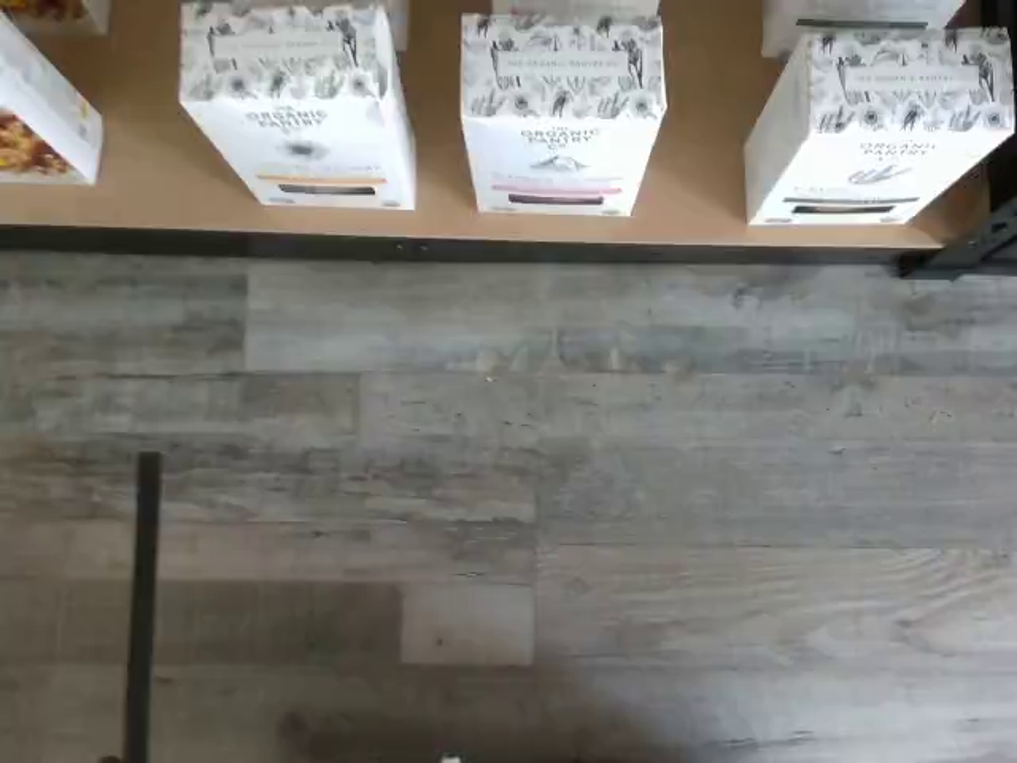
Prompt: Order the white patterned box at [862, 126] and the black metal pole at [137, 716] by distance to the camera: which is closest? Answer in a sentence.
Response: That would be the white patterned box.

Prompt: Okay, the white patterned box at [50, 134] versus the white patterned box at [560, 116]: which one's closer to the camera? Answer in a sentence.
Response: It's the white patterned box at [560, 116].

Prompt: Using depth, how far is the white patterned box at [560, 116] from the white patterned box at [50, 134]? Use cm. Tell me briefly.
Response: Roughly 37.3 cm in a straight line.

